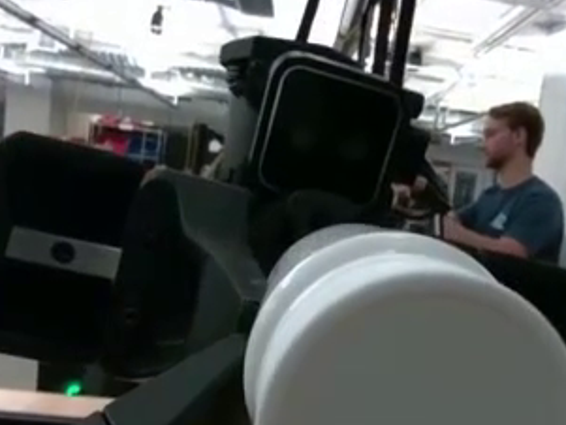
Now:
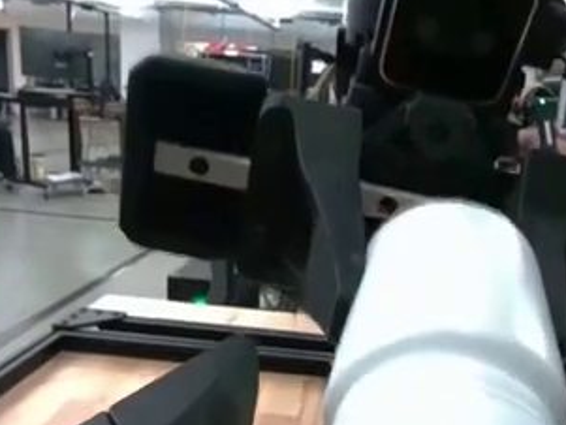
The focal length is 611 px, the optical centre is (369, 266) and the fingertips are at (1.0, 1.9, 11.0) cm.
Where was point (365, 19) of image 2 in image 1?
[244, 141]
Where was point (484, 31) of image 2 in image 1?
[355, 140]
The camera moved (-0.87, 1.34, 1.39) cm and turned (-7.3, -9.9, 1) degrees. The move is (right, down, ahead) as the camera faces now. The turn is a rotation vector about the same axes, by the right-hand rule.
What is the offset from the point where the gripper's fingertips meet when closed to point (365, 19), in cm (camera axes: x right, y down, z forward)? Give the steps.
In image 1: (244, 141)
Lens distortion: small
Corrected for the turn = (244, 141) rotated by (7.3, 9.9, -1) degrees = (346, 62)
Disparity in y = 62 - 19 = 43 px
Pixels from centre = 62 - 266 = -204 px
Depth = (focal length · move down - pixels from centre · move ahead) / disparity = (611 · 1.34 - (-204) · 1.39) / 43 = (818.74 - (-283.56)) / 43 = 1102.3 / 43 = 25.6 cm
Right of the camera = (x - centre x) · depth / focal length = (365 - 369) · 25.6 / 611 = -0.2 cm
Down from the camera = (y - centre y) · depth / focal length = (19 - 266) · 25.6 / 611 = -10.3 cm
From the fingertips = (right, down, depth) - fingertips = (-0.2, -10.3, 25.6) - (1.0, 1.9, 11.0) = (-1.2, -12.2, 14.6) cm
Between the fingers? no
